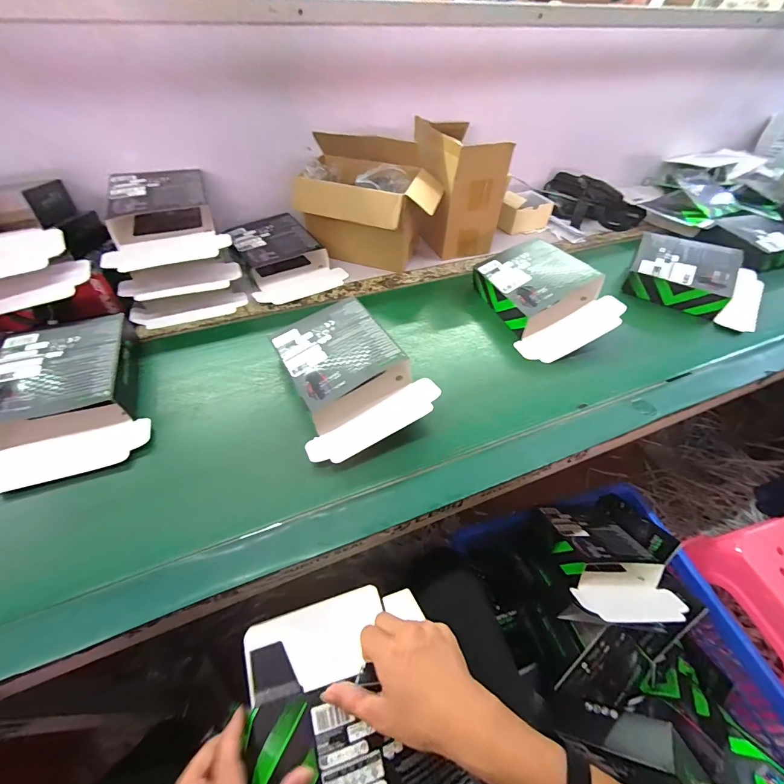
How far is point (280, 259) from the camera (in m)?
0.76
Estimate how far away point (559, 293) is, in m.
0.65
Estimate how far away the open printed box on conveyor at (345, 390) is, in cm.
55.8
